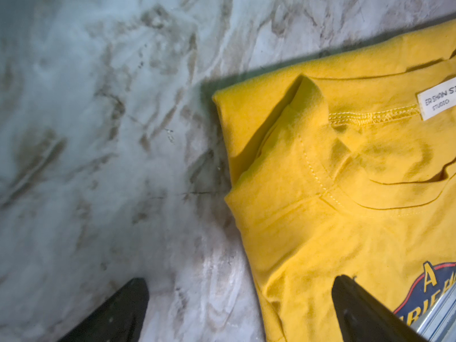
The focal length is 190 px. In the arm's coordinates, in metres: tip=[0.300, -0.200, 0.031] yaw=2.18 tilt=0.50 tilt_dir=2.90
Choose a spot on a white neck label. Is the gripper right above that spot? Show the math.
White neck label: at (441, 97)
Going straight down, the gripper lands at: (228, 263)
Gap right in the image ≈ 0.163 m
Gap up in the image ≈ 0.095 m
Image right, in the arm's axes = (cos(yaw), sin(yaw)) = (cos(2.18), sin(2.18)) = (-0.572, 0.820)
Image up, in the arm's axes = (-sin(yaw), cos(yaw)) = (-0.820, -0.572)
Move = gap right × image right + gap up × image up = 0.163 × (-0.572, 0.820) + 0.095 × (-0.820, -0.572) = (-0.171, 0.079) m
Goal = tip + move = (0.300, -0.200) + (-0.171, 0.079) = (0.129, -0.121) m
Length of the move = √((-0.171)² + 0.079²) = 0.188 m
Lined up (within 0.02 m)? 0.188 ≥ 0.02, so no
